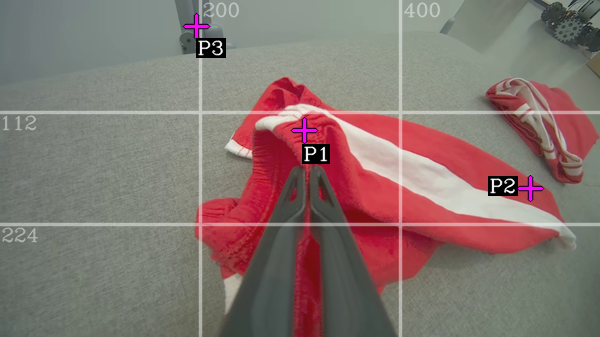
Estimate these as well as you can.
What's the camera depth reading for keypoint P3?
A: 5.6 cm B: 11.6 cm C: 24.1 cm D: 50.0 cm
D

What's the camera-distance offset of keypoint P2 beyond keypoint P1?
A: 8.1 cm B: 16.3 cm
A

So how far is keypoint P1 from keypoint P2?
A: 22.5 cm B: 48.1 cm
A

